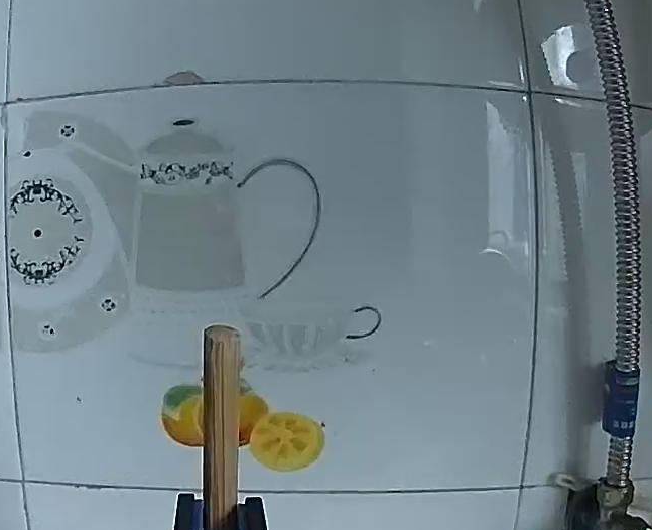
Estimate the true distance between point (629, 122) and point (644, 471). Answer in centimeters. Roughly is fine. Just the number.
23
Please tell me the depth of point (364, 441) as seen from the camera. Answer in centimeters. Roughly is fine. Just the number.
37
Depth of point (644, 471) from the viewer? Answer in centimeters. Roughly is fine. Just the number.
38
Need depth of point (204, 26) from the camera. Answer in centimeters. Roughly is fine. Just the number.
36
How far does the camera sit from point (220, 170)? Answer in centimeters. Roughly is fine. Just the number.
36
Estimate the distance between the camera and point (62, 221). Answer in centimeters. Roughly is fine. Just the number.
36
What distance separates point (629, 122) from the camera? Answer in centimeters. Roughly is fine. Just the number.
32
Can you estimate how far point (220, 170) is from point (446, 82)? Answer in centimeters. Roughly is fine. Just the number.
15
